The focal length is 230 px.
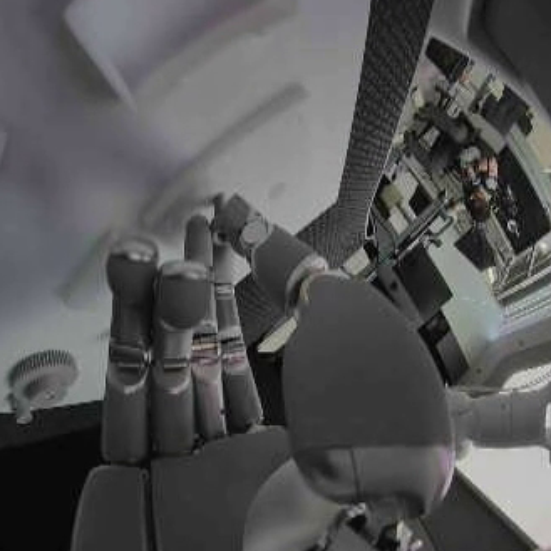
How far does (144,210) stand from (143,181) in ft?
0.053

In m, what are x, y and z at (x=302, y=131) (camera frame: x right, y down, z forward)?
(0.019, -0.080, 0.143)

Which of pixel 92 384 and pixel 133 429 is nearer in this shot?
pixel 133 429

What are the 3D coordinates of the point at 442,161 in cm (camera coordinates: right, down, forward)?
(174.6, -98.2, 187.1)

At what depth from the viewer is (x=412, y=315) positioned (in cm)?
105.5

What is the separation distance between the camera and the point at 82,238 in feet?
0.291

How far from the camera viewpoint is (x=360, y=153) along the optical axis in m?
0.232

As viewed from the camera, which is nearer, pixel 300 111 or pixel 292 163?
pixel 300 111

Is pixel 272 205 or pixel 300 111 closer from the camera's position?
pixel 300 111

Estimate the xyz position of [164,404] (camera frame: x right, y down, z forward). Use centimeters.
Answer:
(-4.0, 3.7, 7.0)

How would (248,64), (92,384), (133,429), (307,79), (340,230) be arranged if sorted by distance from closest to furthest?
(133,429) < (248,64) < (307,79) < (92,384) < (340,230)

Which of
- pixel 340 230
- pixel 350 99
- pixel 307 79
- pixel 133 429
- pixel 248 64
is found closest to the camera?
pixel 133 429

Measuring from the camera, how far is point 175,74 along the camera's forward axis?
7.1cm

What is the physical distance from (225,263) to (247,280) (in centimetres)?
17.1

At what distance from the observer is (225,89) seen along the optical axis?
9.0cm

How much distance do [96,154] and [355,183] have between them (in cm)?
28.7

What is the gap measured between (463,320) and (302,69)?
159.46 inches

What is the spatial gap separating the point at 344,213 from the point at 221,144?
0.266 meters

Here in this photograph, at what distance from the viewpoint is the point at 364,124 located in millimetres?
195

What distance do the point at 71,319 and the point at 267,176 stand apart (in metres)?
0.163

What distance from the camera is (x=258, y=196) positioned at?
16.7cm

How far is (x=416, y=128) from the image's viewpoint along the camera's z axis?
6.864 ft

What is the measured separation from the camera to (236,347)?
0.116m
